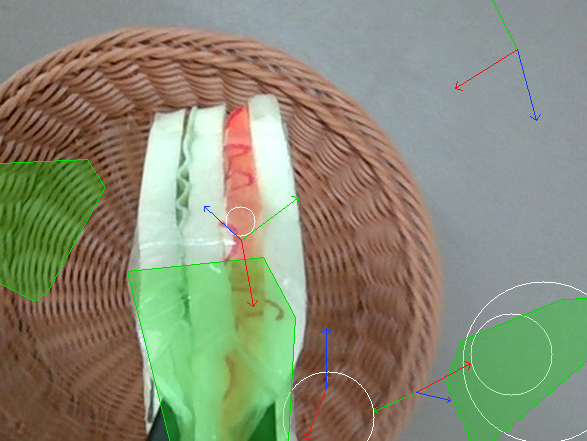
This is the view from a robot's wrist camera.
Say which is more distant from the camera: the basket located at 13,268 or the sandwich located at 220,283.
the basket
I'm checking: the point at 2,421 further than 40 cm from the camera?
no
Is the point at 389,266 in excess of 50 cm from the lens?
no
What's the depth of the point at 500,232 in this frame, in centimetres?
roughly 35.9 cm
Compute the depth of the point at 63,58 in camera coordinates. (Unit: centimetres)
roughly 27.9 cm
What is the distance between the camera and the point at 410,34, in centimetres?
roughly 33.9 cm
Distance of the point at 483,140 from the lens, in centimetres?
roughly 35.0 cm
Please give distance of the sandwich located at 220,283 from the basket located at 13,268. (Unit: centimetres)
roughly 25.2 cm
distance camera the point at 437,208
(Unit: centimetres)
roughly 35.6 cm
